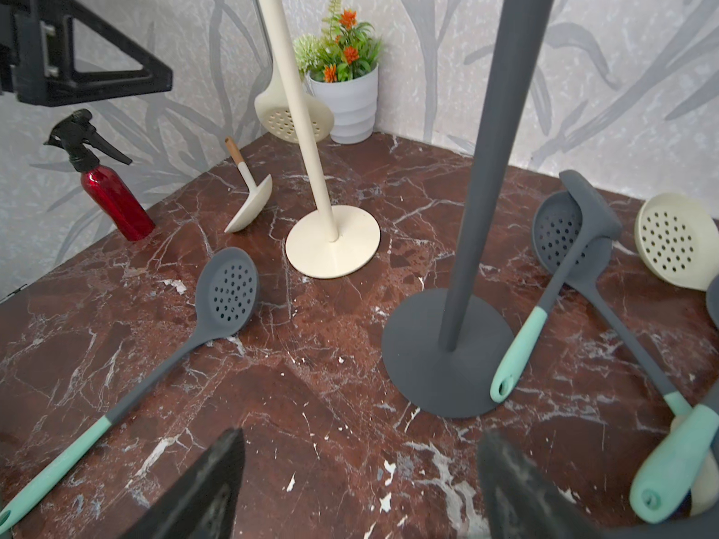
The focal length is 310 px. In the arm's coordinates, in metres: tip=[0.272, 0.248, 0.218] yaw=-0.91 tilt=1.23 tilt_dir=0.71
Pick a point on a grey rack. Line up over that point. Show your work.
Grey rack: pixel (485, 179)
Spot straight below the gripper: (394, 529)
Offset right in the image ≈ 0.072 m
Offset up in the image ≈ 0.129 m
Image right, in the arm's axes = (cos(yaw), sin(yaw)) = (cos(-0.91), sin(-0.91)) = (0.614, -0.790)
Image up, in the arm's axes = (-sin(yaw), cos(yaw)) = (0.790, 0.614)
Move = offset right × image right + offset up × image up = 0.072 × (0.614, -0.790) + 0.129 × (0.790, 0.614) = (0.146, 0.022) m
Goal = tip + move = (0.272, 0.248) + (0.146, 0.022) = (0.418, 0.270) m
Length of the move = √(0.146² + 0.022²) = 0.148 m
Lined up already (within 0.02 m)? 0.148 ≥ 0.02, so no
